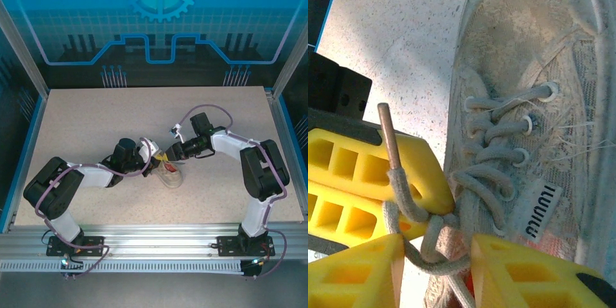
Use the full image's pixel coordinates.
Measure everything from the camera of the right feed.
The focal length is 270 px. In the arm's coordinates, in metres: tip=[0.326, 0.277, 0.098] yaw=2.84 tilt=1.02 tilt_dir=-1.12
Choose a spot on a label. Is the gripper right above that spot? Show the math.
Label: pixel (544, 210)
Where the gripper would land: (497, 237)
Gap right in the picture ≈ 0.019 m
Gap up in the picture ≈ 0.012 m
Picture right, in the arm's axes = (cos(yaw), sin(yaw)) = (cos(2.84), sin(2.84)) = (-0.955, 0.297)
Picture up, in the arm's axes = (-sin(yaw), cos(yaw)) = (-0.297, -0.955)
Move = gap right × picture right + gap up × picture up = 0.019 × (-0.955, 0.297) + 0.012 × (-0.297, -0.955) = (-0.022, -0.006) m
Target = tip + move = (0.326, 0.277) + (-0.022, -0.006) = (0.304, 0.271) m
Distance to move = √((-0.022)² + (-0.006)²) = 0.023 m
Lined up (within 0.02 m)? 0.023 ≥ 0.02, so no
